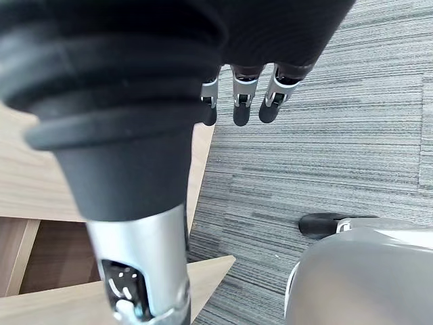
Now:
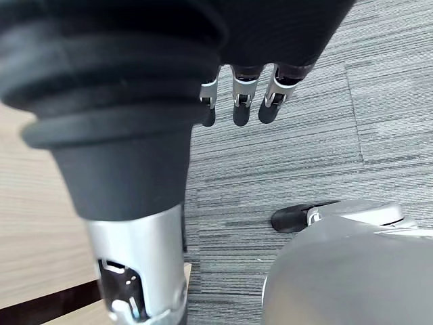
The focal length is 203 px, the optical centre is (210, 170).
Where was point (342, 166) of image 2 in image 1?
[392, 185]
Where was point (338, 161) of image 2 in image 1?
[389, 178]
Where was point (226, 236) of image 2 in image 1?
[250, 225]
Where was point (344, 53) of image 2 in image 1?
[424, 64]
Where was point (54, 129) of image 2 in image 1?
on the gripper
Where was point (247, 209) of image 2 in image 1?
[277, 205]
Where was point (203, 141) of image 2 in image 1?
[250, 130]
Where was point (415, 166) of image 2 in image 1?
out of view
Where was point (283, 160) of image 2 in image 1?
[327, 165]
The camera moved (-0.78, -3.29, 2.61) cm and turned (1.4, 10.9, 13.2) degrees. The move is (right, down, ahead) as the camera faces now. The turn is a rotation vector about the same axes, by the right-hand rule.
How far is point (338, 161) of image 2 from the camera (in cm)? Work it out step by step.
In image 1: (389, 178)
Lens distortion: small
With the camera's turn undone = (389, 178) rotated by (-1.4, -10.9, -13.2) degrees = (328, 150)
Parallax in y = 150 - 161 = -11 px
Pixels from centre = 150 - 170 = -20 px
Depth = (focal length * move down - pixels from centre * move ahead) / parallax = (203 * (-3.29) - (-20) * 2.61) / (-11) = (-667.87 - (-52.2)) / (-11) = -615.67 / (-11) = 56.0 cm
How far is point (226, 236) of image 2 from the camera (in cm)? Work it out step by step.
In image 1: (250, 225)
Lens distortion: small
With the camera's turn undone = (250, 225) rotated by (-1.4, -10.9, -13.2) degrees = (223, 223)
Parallax in y = 223 - 236 = -13 px
Pixels from centre = 223 - 170 = 53 px
Depth = (focal length * move down - pixels from centre * move ahead) / parallax = (203 * (-3.29) - 53 * 2.61) / (-13) = (-667.87 - 138.33) / (-13) = -806.2 / (-13) = 62.0 cm
